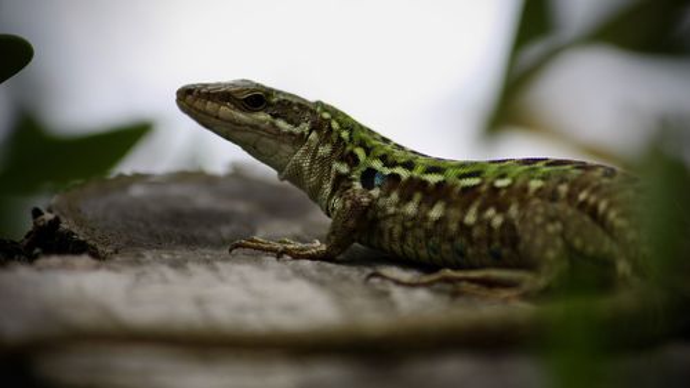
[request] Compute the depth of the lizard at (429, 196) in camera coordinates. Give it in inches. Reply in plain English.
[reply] Close to 5.2 inches.
